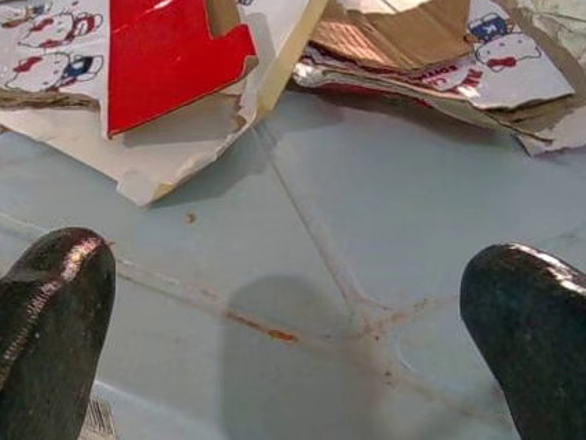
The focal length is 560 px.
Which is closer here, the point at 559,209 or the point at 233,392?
the point at 233,392

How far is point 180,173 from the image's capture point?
173 millimetres

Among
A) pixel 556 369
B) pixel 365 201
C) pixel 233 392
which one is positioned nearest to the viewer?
pixel 556 369

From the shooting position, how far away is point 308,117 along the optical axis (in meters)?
0.22

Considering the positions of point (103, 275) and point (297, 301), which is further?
point (297, 301)

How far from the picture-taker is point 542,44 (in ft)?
0.82

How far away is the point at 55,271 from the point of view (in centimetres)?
8.1

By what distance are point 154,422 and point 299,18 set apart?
170 mm

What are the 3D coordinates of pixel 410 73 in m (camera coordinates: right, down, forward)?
(0.048, -0.061, 0.236)

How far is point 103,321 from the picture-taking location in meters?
0.10

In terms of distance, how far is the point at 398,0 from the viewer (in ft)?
1.05

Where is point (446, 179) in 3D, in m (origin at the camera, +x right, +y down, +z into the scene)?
(0.053, -0.014, 0.201)

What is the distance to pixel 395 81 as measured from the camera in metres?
0.22

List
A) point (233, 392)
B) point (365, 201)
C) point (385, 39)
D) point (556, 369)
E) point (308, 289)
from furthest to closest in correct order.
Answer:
point (385, 39) > point (365, 201) > point (308, 289) > point (233, 392) > point (556, 369)

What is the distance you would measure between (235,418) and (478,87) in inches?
6.58

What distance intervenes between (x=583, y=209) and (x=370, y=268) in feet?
0.27

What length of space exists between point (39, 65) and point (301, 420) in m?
0.17

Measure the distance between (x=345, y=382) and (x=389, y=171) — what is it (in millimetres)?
88

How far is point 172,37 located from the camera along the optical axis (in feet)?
0.67

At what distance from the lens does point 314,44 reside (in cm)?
24.7

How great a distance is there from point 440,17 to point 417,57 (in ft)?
0.13

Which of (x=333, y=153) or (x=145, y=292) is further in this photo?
(x=333, y=153)

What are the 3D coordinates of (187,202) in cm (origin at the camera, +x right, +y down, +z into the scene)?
(-3.4, -0.6, 17.8)
